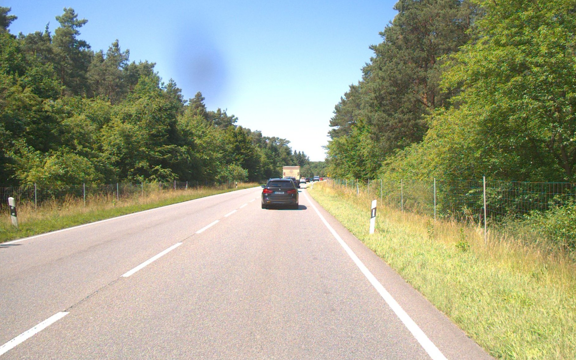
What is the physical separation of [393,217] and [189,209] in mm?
10587

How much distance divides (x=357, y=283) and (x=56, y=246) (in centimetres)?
717

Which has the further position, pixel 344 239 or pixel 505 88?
pixel 505 88

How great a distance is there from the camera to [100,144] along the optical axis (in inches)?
2061

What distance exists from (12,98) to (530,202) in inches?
1125

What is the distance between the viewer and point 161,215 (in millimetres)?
20354

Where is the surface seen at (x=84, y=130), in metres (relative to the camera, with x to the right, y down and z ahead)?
(-18.07, -4.19, 44.47)

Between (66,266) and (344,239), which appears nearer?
(66,266)

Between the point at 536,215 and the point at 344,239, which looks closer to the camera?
the point at 344,239

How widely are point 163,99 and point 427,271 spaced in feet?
170

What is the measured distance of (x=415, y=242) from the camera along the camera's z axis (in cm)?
1135

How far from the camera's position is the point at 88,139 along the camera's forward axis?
4526 centimetres

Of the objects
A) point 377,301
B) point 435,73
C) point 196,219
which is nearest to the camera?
point 377,301

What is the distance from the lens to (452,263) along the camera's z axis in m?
8.49

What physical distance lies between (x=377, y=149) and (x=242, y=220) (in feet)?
111

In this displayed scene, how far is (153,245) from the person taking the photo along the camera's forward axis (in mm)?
11152

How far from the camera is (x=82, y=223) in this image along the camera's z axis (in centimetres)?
1635

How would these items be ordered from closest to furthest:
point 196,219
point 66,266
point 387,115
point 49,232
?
point 66,266
point 49,232
point 196,219
point 387,115

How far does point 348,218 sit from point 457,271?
991 centimetres

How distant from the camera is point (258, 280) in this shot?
295 inches

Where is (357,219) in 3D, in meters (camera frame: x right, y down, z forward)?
(2.45, 1.31, 17.39)

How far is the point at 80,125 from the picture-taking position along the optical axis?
36643mm

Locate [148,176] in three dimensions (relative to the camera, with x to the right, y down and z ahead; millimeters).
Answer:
(-14166, -328, 50910)
